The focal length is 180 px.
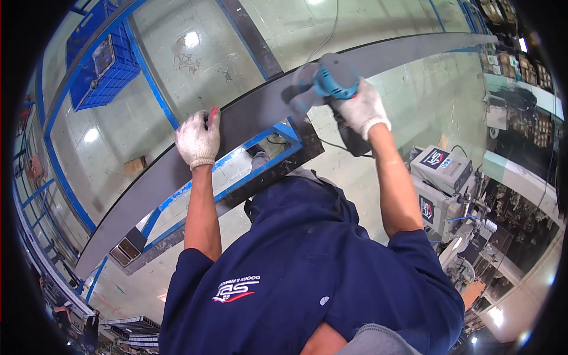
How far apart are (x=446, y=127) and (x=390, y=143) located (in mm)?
2653

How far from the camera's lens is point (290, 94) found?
1.391 ft

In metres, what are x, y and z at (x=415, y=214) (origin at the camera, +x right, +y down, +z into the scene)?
(0.244, 0.074, 0.300)

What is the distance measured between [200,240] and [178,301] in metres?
0.17

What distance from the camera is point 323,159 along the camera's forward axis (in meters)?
1.49

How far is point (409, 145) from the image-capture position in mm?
1735

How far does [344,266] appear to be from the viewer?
0.20 meters

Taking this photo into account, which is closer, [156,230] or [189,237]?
[189,237]

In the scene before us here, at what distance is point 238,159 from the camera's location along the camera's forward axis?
51.41 inches

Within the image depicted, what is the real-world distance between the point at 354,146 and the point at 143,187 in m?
0.60

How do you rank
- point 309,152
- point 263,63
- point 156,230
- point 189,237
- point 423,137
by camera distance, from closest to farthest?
point 189,237, point 263,63, point 309,152, point 156,230, point 423,137

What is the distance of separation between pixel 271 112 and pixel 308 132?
14.2 centimetres

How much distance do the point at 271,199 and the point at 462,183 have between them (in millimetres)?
1476

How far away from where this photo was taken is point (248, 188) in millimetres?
541

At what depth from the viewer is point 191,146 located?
0.37m

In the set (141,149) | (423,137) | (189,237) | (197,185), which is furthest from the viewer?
(423,137)

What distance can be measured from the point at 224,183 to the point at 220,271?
1.16 m

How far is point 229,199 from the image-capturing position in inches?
21.25

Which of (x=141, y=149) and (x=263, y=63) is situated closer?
(x=263, y=63)

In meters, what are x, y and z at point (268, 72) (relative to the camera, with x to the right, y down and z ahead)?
(-0.068, -0.288, 0.438)

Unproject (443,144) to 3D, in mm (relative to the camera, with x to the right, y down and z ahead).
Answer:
(2159, -479, 1916)

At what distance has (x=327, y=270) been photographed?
197 millimetres
